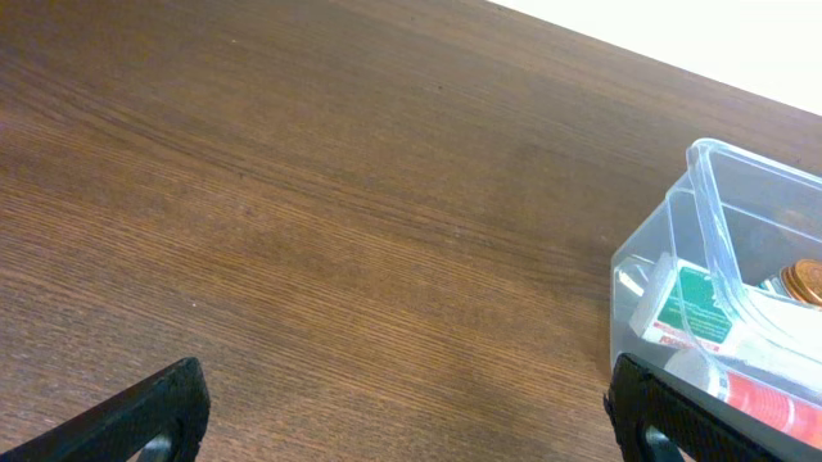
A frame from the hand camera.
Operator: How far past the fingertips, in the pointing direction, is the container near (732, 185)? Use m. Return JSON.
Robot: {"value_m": 0.163}
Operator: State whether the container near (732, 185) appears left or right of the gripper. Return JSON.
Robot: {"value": "right"}
